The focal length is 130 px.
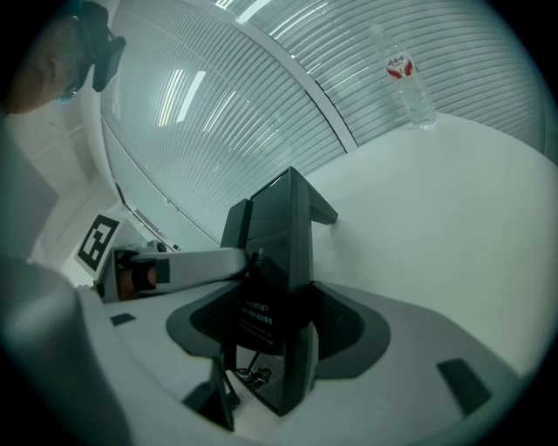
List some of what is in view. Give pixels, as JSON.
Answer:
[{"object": "water bottle", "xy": [406, 74]}]

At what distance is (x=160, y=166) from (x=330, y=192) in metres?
0.969

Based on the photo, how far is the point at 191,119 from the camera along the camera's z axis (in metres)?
0.401

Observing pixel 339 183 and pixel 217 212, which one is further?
pixel 217 212

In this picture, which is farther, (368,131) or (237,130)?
(237,130)

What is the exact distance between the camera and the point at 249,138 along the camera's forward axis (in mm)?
417

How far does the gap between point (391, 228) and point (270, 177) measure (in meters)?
0.453

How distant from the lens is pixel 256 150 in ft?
1.453

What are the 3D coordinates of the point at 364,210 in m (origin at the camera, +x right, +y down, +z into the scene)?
(0.123, -0.015, 0.170)

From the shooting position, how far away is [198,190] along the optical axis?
0.672 metres

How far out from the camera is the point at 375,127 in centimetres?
27.3

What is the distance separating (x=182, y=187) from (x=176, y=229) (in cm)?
72.5

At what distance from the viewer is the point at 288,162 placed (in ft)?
1.455

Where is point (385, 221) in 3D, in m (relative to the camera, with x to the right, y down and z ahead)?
(0.129, 0.001, 0.135)

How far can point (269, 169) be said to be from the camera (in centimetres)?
48.3

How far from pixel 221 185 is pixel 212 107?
341 millimetres

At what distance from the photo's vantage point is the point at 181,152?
52.3 centimetres

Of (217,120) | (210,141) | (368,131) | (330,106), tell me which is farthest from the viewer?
(210,141)
